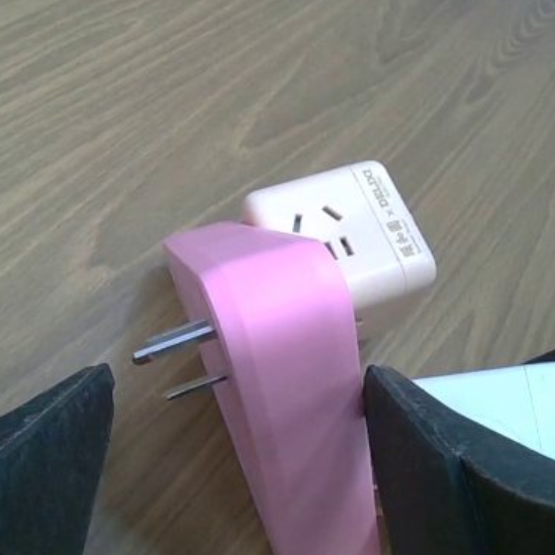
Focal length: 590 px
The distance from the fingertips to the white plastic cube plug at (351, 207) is 0.09 metres.
